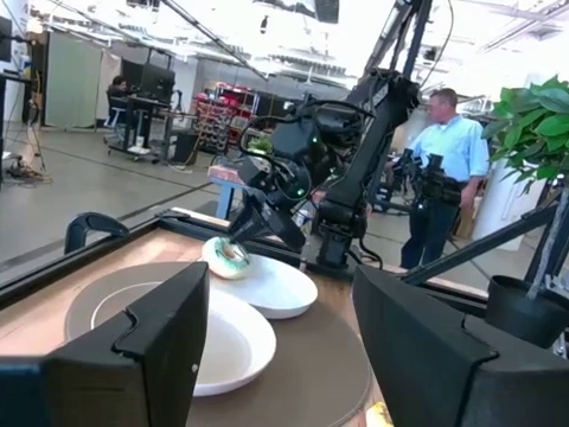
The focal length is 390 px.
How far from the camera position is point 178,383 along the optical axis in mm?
73

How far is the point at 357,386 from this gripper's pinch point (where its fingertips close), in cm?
38.6

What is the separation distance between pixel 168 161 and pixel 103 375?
19.399 feet

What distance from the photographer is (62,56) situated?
185.26 inches

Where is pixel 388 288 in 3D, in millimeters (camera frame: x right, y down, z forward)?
(24, 18, 91)

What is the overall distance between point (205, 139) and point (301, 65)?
168.5 cm

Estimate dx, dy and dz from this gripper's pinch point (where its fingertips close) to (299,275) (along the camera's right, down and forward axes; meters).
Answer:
(0.022, 0.086, 0.548)

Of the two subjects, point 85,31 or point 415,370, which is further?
point 85,31

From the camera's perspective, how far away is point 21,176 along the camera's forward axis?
3.854 meters

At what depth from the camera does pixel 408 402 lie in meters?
0.081

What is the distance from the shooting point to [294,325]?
1.781 ft

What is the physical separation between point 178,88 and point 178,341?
584.2cm

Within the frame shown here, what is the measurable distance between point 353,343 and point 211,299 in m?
0.206

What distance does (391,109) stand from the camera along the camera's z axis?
0.745 meters

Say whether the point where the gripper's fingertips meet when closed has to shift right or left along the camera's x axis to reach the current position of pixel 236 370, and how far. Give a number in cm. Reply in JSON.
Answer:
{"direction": "left", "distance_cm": 5.3}

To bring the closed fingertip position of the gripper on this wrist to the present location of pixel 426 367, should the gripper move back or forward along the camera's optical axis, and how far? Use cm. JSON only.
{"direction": "back", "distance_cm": 3.6}

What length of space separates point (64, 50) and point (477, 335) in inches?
230.99

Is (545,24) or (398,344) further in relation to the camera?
(545,24)

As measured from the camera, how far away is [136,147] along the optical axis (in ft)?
17.814

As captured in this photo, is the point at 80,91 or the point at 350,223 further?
the point at 80,91

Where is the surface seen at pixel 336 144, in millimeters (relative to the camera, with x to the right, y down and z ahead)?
(77, -106, 596)

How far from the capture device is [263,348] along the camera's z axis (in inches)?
16.64

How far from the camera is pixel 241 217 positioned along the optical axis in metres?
0.638

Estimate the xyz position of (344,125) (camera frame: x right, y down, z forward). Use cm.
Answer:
(8.8, -13.3, 58.9)

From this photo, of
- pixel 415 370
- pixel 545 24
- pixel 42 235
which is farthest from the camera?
pixel 545 24

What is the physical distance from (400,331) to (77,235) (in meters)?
0.672

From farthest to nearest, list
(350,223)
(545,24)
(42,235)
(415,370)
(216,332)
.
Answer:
(545,24), (42,235), (350,223), (216,332), (415,370)
